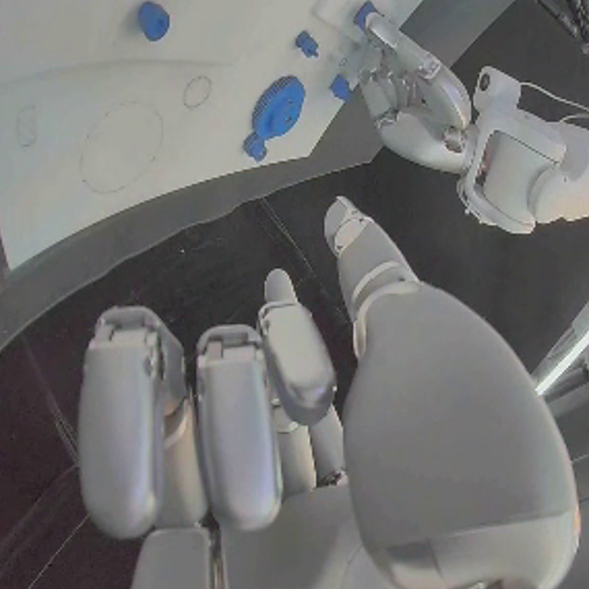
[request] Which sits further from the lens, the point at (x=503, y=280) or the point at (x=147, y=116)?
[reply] The point at (x=503, y=280), I'd say.
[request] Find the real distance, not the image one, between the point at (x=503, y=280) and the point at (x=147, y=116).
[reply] 1175 mm
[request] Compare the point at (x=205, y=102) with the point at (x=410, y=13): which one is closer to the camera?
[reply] Looks like the point at (x=205, y=102).
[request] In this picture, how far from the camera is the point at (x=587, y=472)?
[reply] Somewhere near 1317 mm.
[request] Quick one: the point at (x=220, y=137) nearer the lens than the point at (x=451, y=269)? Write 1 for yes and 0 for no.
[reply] 1
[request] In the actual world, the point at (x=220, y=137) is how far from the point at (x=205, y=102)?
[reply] Looks like 50 mm.
